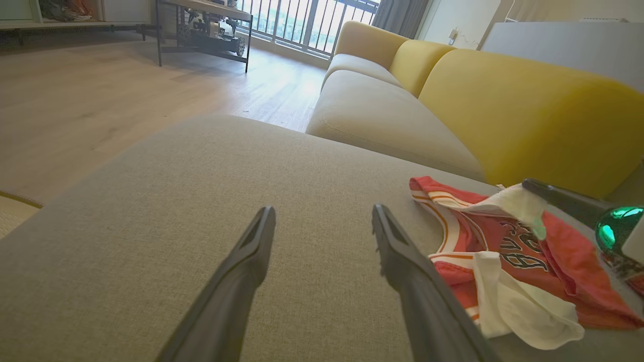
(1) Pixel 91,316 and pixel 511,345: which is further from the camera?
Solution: Pixel 511,345
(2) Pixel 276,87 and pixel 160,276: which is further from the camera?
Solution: Pixel 276,87
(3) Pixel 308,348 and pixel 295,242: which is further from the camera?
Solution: Pixel 295,242
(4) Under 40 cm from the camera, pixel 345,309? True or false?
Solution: True
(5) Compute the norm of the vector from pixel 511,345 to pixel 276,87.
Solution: Around 223.8 cm
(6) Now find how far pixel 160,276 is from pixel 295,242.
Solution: Around 11.8 cm
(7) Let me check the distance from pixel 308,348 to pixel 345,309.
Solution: Around 4.4 cm
